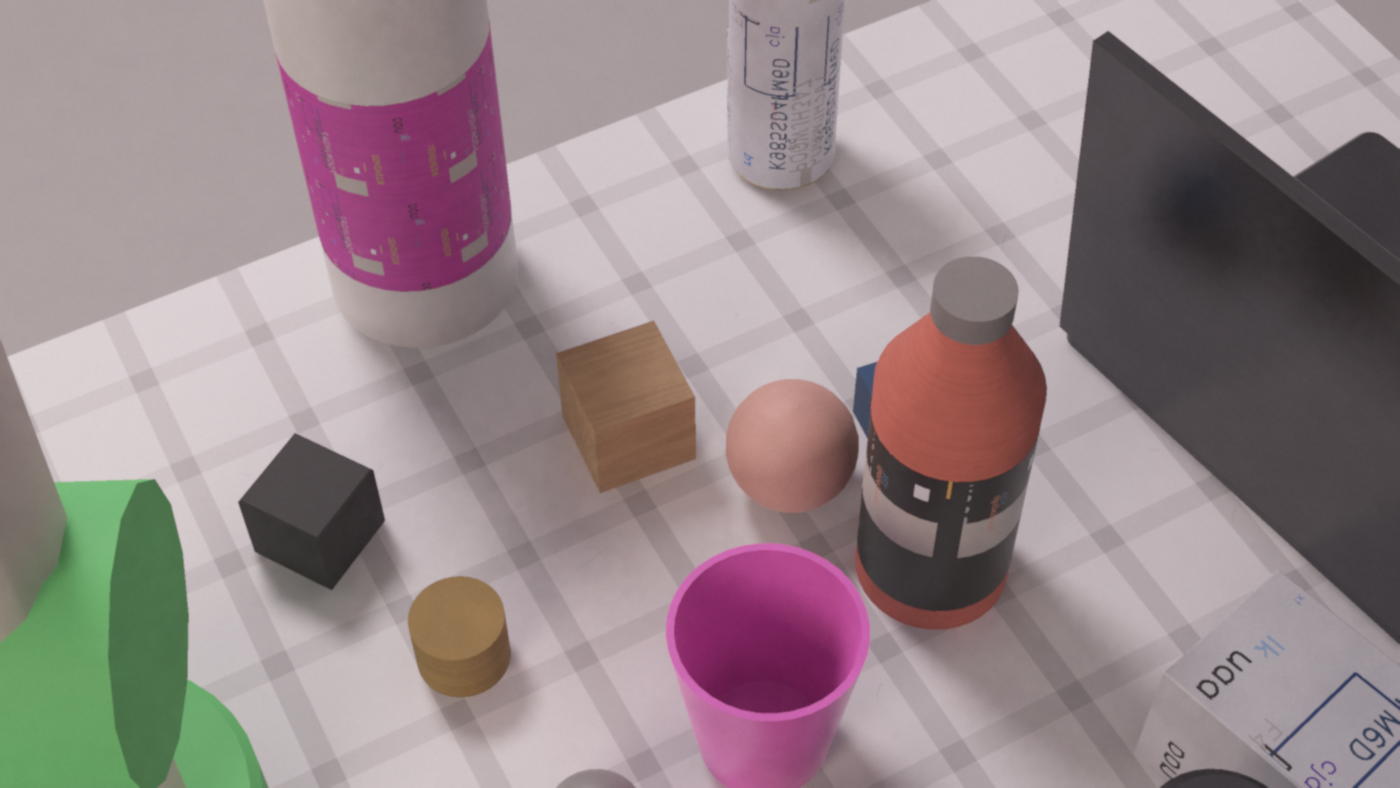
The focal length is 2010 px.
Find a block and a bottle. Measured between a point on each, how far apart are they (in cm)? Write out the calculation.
Block: at (627, 406), depth: about 84.6 cm
Bottle: at (949, 452), depth: about 73.2 cm
Gap in the image plane: about 12.2 cm
Depth gap = 84.6 - 73.2 = 11.4 cm
Total distance = sqrt(gap in the image plane^2 + depth gap^2) = sqrt(12.2^2 + 11.4^2) = 16.7 cm
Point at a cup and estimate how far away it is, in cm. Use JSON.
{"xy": [766, 661], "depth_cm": 80.5}
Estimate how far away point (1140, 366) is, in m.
0.875
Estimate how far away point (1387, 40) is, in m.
2.358
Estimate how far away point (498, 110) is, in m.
0.861
